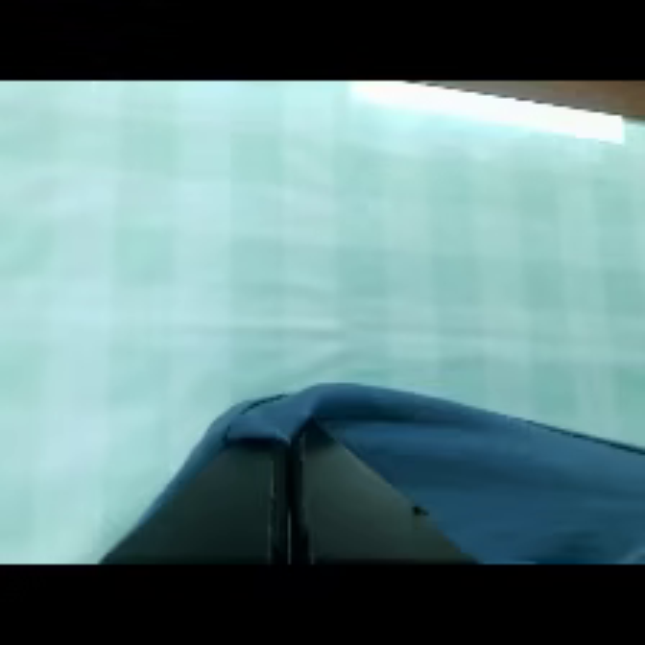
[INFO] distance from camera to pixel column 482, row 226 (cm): 53
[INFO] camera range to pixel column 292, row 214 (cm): 49
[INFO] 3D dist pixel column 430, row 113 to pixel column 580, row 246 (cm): 16
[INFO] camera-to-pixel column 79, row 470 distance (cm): 41
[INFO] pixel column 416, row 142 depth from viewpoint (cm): 53
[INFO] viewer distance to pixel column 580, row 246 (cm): 55
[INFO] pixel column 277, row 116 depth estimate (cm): 50
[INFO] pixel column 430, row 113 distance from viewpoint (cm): 54
